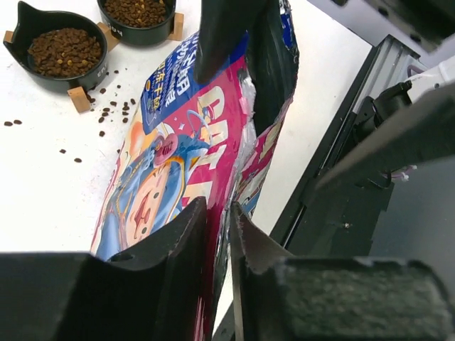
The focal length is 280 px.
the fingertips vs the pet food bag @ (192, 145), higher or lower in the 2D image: Lower
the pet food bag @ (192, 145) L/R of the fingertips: Left
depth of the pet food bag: 201 mm
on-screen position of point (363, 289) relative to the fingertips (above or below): Below
